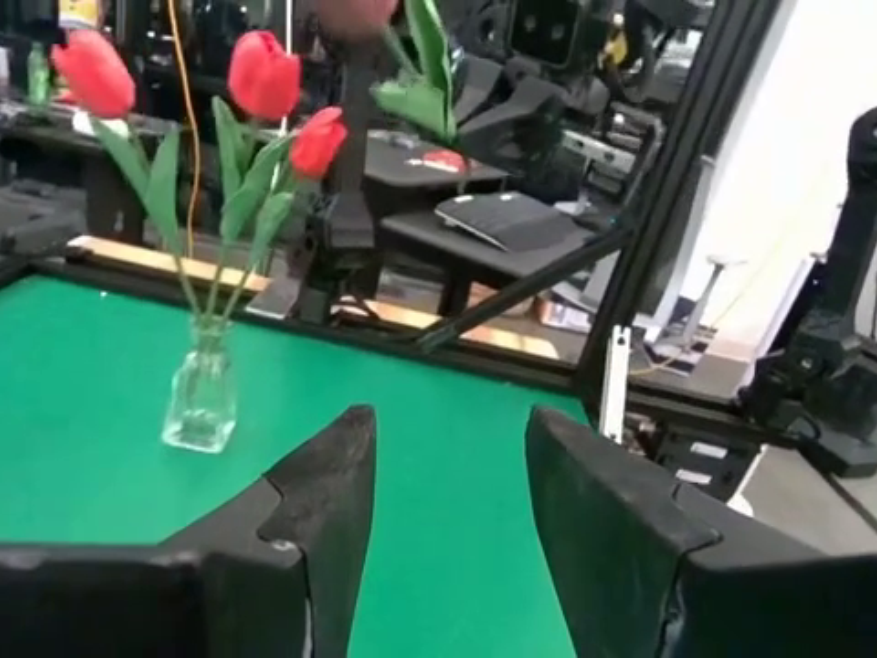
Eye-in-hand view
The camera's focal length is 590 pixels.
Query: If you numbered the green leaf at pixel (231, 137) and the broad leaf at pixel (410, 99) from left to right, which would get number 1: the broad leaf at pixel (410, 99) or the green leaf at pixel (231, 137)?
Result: The green leaf
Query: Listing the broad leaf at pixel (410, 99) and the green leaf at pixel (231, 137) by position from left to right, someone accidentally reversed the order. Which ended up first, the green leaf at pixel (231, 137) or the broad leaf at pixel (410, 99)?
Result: The broad leaf
